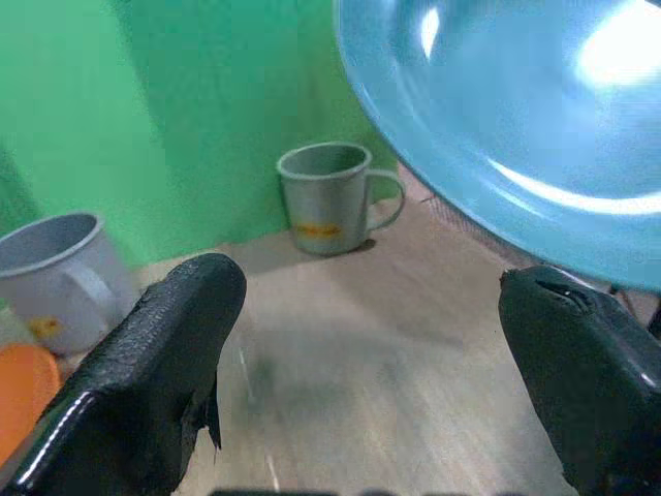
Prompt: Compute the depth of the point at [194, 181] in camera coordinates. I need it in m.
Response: Approximately 0.38 m.

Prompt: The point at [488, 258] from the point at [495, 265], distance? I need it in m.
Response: approx 0.01 m

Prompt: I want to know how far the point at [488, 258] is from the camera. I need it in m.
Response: Approximately 0.35 m.

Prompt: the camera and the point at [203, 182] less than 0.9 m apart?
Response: Yes

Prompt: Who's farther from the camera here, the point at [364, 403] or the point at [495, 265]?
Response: It's the point at [495, 265].

